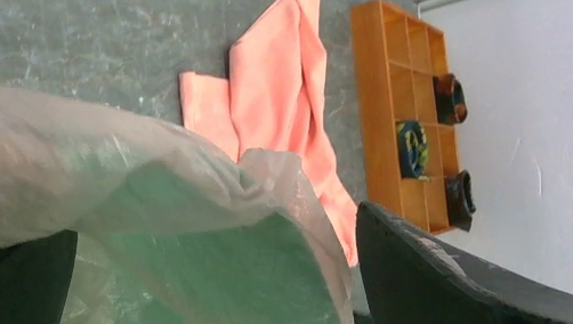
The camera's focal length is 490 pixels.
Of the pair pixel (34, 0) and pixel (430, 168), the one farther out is pixel (430, 168).
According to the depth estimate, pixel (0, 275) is 9.2 centimeters from the camera.
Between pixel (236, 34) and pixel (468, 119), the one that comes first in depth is pixel (236, 34).
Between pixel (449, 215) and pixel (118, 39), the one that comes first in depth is pixel (118, 39).
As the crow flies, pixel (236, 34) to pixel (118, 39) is 15.6 centimeters.
